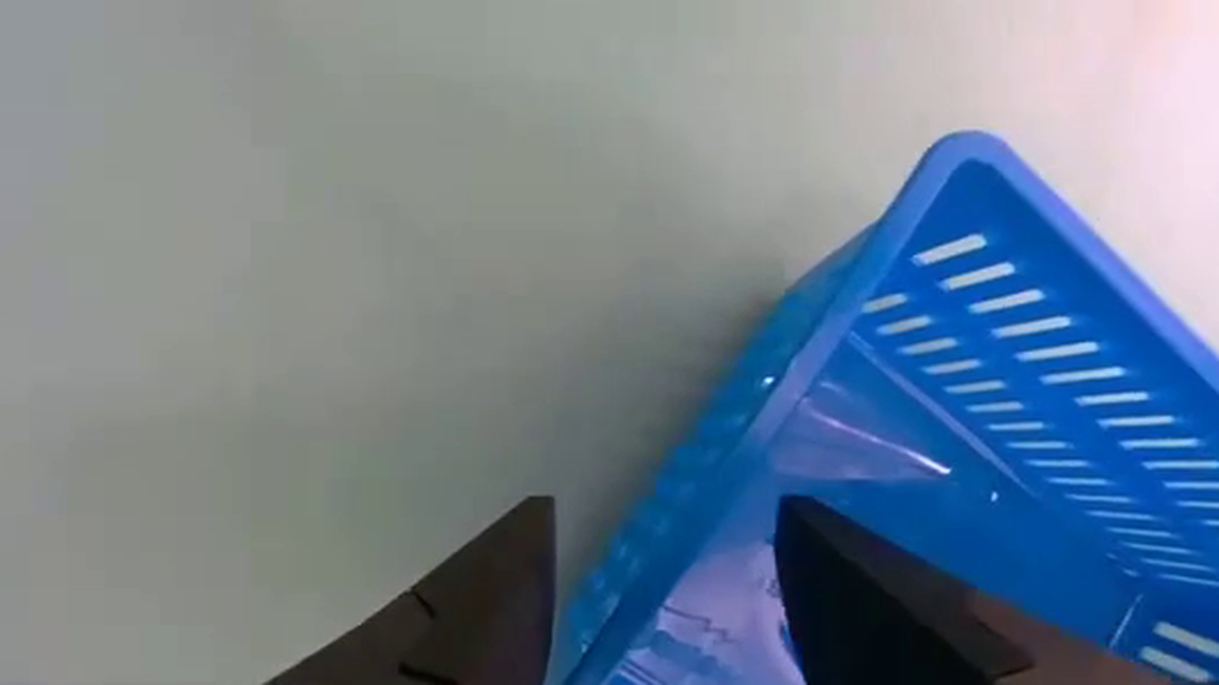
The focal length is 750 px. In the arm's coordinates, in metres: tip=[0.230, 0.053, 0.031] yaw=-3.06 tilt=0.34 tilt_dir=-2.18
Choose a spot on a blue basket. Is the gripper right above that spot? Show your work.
Blue basket: pixel (974, 391)
Spot straight below the gripper: (687, 541)
Offset right in the picture ≈ 0.074 m
Offset up in the picture ≈ 0.019 m
Picture right, in the arm's axes = (cos(yaw), sin(yaw)) = (cos(-3.06), sin(-3.06)) = (-0.997, -0.082)
Picture up, in the arm's axes = (-sin(yaw), cos(yaw)) = (0.082, -0.997)
Move = offset right * picture right + offset up * picture up = 0.074 * (-0.997, -0.082) + 0.019 * (0.082, -0.997) = (-0.072, -0.025) m
Target = tip + move = (0.230, 0.053) + (-0.072, -0.025) = (0.158, 0.028) m
Distance to move = sqrt((-0.072)^2 + (-0.025)^2) = 0.076 m
Lined up (within 0.02 m)? 0.076 >= 0.02, so no
